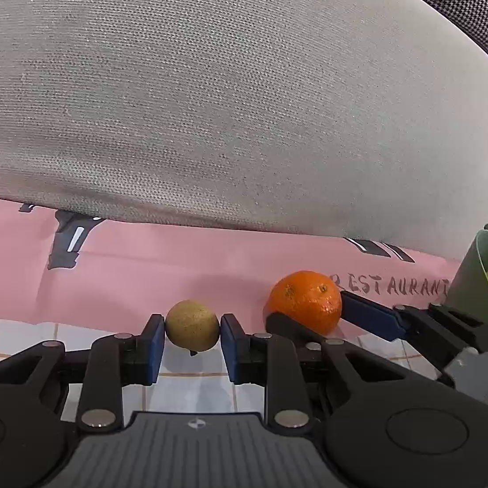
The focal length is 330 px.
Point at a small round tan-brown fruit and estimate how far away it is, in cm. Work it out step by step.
Pixel: (193, 330)
Opposite edges: (182, 347), (203, 304)
Span in the image = sqrt((203 - 182)^2 + (347 - 304)^2) = 48 px
Real span: about 2.2 cm
Distance from the camera = focal length * real span / span in the image = 330 * 2.2 / 48 = 15.1 cm
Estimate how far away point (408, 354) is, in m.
0.205
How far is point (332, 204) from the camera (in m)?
0.289
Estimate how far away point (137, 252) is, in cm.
22.2
